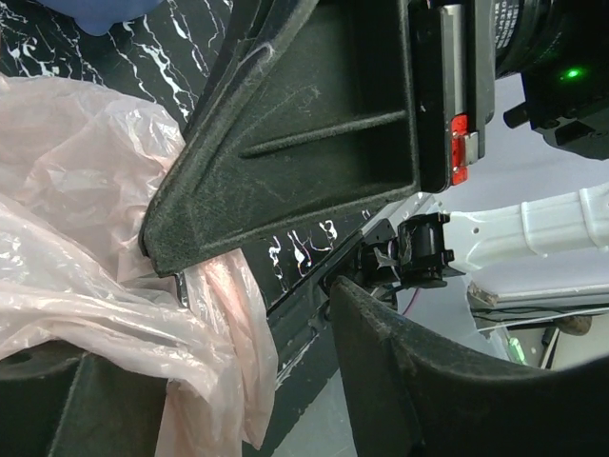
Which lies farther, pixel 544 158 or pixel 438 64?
pixel 544 158

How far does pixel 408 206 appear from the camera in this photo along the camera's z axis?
0.76 metres

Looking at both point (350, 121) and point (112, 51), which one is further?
point (112, 51)

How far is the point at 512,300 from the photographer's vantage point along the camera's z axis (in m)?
0.82

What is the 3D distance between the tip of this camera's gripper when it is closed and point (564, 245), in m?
0.40

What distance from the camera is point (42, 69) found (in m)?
0.35

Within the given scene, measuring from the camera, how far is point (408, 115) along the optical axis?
120mm

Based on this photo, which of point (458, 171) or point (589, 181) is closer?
point (458, 171)

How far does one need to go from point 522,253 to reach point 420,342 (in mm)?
427

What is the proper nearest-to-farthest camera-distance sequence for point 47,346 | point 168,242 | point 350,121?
point 47,346
point 168,242
point 350,121

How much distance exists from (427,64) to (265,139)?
4.9 centimetres

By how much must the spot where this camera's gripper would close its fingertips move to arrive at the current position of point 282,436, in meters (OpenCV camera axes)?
(-0.007, 0.210, 0.302)

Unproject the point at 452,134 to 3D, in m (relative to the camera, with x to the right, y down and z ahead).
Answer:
(0.042, -0.027, 0.122)

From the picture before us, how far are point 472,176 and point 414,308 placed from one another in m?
0.27

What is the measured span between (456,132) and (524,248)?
385mm

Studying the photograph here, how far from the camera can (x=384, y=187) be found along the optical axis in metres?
0.13

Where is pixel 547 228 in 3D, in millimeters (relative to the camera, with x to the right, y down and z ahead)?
(243, 0, 440)

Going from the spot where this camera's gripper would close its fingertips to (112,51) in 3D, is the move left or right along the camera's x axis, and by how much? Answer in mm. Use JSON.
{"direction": "left", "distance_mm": 183}

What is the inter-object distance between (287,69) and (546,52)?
0.13 m

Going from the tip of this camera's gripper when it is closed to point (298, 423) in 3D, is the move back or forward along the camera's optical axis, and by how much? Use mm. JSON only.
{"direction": "forward", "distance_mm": 323}

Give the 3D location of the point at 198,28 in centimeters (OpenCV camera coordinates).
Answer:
(-13.4, -25.2, 50.5)

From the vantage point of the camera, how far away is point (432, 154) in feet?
0.41

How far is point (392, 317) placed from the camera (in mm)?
105

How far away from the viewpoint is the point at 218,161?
0.336 feet

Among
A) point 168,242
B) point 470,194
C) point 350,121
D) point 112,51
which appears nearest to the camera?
point 168,242

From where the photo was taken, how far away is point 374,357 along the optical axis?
9.3 centimetres

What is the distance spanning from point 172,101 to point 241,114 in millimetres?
391
